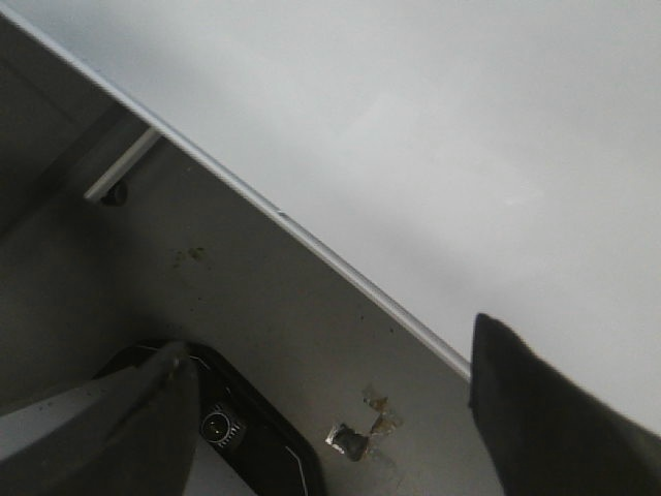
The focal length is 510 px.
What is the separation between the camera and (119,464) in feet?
0.251

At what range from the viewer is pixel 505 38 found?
0.267 metres

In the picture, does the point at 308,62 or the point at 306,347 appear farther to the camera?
the point at 306,347

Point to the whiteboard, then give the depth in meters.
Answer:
[433,133], 0.320 meters

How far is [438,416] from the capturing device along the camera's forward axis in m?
1.015

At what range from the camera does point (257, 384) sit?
42.44 inches

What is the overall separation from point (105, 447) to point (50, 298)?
1260mm

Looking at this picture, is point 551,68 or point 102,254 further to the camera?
point 102,254

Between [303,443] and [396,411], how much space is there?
19.5 centimetres

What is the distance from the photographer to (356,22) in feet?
1.028

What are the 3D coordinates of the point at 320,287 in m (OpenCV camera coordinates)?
(-0.015, 0.114, 1.125)

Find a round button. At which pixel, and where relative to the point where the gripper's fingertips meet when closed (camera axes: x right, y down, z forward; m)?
[223, 423], offset (-0.182, 0.290, 0.766)

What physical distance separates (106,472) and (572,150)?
0.270m

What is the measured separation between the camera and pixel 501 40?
0.268m

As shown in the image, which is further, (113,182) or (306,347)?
(113,182)

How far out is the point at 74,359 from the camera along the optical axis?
112.6 centimetres

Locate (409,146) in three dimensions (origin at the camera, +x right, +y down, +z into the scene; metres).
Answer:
(0.054, -0.059, 0.335)

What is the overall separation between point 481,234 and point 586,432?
270mm

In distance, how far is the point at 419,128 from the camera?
32.4 cm
